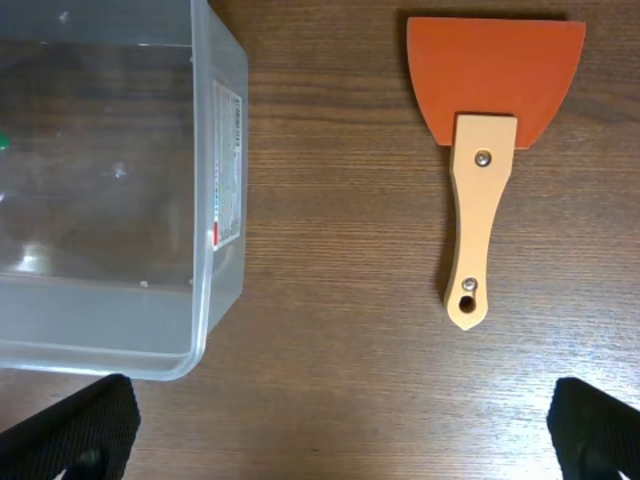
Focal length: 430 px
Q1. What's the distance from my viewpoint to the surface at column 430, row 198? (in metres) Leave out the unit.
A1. 0.272

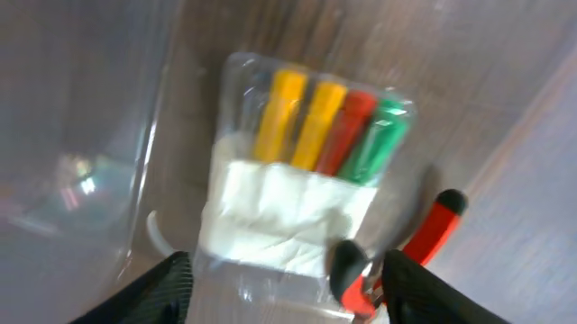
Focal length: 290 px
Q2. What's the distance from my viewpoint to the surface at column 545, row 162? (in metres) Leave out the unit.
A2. 0.148

